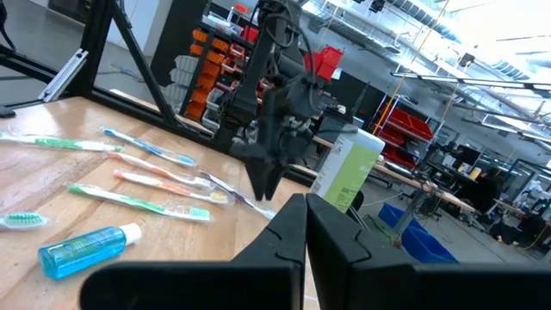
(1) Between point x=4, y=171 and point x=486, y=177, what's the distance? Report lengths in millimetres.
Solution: 5571
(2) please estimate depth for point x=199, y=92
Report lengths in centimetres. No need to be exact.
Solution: 259
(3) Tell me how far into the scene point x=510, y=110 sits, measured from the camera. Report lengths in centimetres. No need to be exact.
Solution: 476
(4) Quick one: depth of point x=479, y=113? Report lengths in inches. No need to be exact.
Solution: 191
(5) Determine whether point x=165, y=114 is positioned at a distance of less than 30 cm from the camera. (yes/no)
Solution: No
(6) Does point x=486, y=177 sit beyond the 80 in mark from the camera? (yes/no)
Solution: Yes
